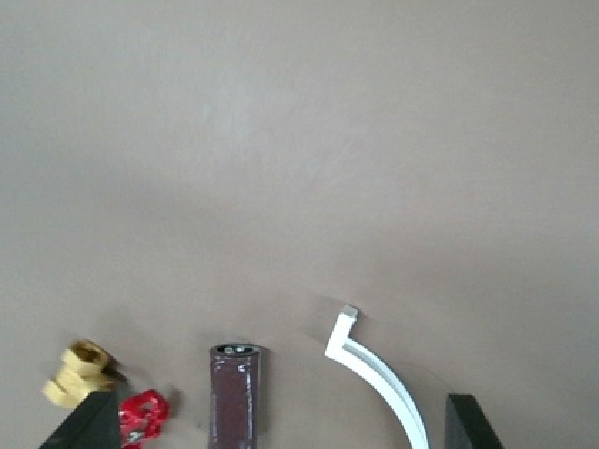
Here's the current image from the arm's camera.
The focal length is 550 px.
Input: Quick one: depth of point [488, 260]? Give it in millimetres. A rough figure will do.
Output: Around 303 millimetres.
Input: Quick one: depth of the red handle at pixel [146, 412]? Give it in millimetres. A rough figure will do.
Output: Around 320 millimetres.
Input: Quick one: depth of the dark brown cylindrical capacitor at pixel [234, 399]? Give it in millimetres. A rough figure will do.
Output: Around 310 millimetres.
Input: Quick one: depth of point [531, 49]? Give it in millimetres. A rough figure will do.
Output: Around 293 millimetres.
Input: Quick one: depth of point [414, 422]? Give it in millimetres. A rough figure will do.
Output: Around 292 millimetres.
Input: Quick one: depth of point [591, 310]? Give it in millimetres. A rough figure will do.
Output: Around 294 millimetres.
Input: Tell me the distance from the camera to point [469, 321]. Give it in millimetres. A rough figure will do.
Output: Roughly 306 millimetres.
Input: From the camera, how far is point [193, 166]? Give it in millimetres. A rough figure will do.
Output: I'd say 333 millimetres.
